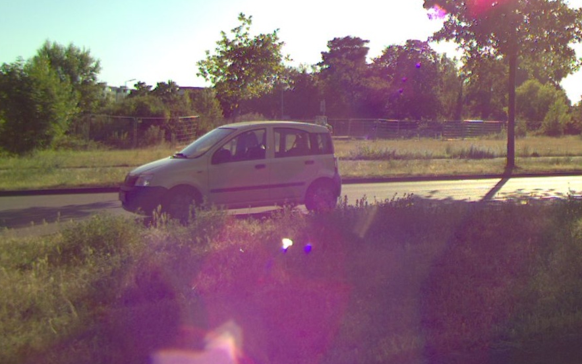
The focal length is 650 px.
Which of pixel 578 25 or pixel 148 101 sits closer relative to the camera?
pixel 578 25

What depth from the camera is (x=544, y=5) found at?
20034mm

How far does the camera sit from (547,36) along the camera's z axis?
21606 mm

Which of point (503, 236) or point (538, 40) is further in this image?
point (538, 40)

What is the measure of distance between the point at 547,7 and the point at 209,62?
1090 cm

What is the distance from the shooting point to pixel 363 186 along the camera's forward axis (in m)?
11.2

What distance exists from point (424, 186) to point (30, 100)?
18.0 metres

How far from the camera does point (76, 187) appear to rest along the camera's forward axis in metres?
16.4

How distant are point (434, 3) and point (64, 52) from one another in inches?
2481

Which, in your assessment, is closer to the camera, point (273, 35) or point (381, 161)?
point (381, 161)

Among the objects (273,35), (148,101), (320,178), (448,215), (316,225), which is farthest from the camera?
(148,101)

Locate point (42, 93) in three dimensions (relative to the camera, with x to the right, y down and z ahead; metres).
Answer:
(-10.07, -3.55, 28.19)

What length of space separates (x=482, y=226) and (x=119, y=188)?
34.9ft

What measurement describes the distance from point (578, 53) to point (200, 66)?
52.0 ft

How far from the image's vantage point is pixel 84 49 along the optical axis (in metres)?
80.6

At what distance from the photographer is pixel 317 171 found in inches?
424

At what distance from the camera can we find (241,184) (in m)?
10.3

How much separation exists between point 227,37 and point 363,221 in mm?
12222

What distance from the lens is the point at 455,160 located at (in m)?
24.4

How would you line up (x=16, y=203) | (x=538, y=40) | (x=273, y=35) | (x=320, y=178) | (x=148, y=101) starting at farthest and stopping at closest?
1. (x=148, y=101)
2. (x=538, y=40)
3. (x=273, y=35)
4. (x=16, y=203)
5. (x=320, y=178)

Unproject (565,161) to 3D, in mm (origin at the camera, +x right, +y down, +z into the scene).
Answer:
(10091, -670, 22763)

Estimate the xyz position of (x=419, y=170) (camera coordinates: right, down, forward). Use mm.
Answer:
(3998, -330, 19756)

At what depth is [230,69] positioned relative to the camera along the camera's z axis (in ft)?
61.0
